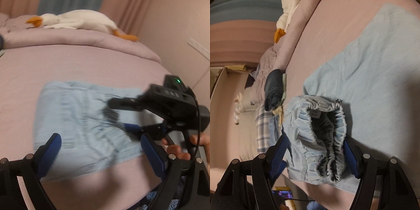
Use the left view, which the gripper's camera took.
### Is it pixel (105, 181) or pixel (187, 115) that's closer to the camera?
pixel (187, 115)

### What depth does the camera see pixel (64, 37) at?
roughly 44.2 cm

### What's the camera depth reading for pixel (67, 99)?
roughly 20.2 cm

### camera to pixel (86, 130) longer than camera to pixel (191, 138)? Reply YES or NO.
YES

### What's the distance between pixel (187, 115) and pixel (86, 130)?
roughly 15.9 cm

### Is pixel (101, 14) at less than 30 cm from the camera? Reply YES or NO.
NO

### Estimate how far pixel (191, 138) lies from pixel (101, 14) in the physical scene.
roughly 93.8 cm

